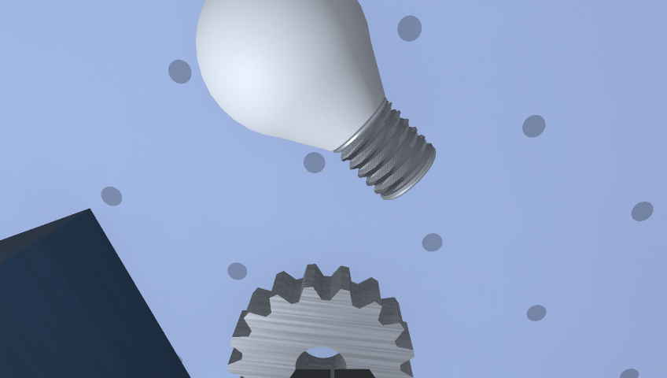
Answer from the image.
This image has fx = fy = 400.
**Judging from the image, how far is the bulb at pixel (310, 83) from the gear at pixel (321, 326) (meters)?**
0.050 m

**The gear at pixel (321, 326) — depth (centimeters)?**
7.9 cm

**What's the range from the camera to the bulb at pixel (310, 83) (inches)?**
1.9 in

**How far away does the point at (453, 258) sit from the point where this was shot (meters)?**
0.083 m

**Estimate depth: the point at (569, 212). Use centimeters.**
7.9 cm

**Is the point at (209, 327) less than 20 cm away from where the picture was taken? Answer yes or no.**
yes

